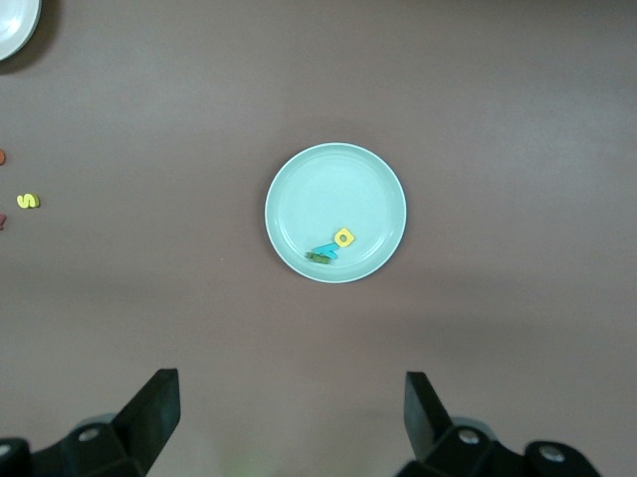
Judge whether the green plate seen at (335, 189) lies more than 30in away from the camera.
no

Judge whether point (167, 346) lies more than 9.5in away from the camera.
yes

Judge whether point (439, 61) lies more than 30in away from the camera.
no

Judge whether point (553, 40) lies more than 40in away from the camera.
no

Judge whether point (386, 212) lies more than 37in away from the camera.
no

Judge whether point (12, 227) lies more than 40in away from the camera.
no

